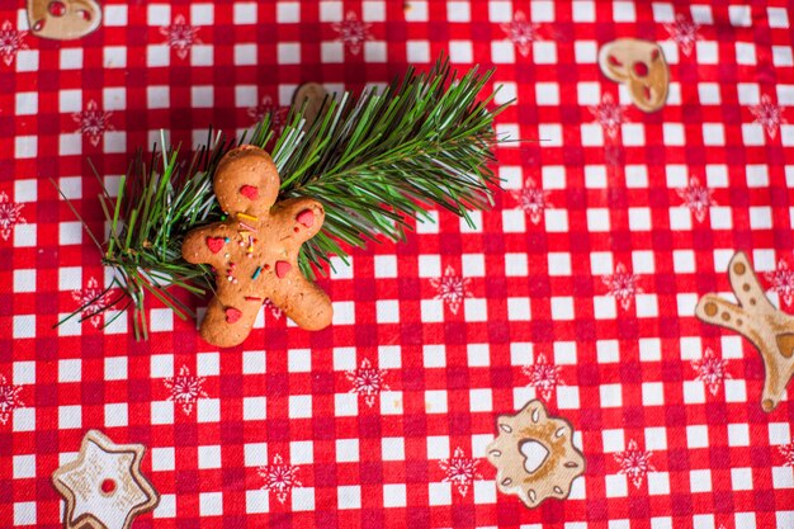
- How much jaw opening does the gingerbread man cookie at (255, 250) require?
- 6.5 centimetres
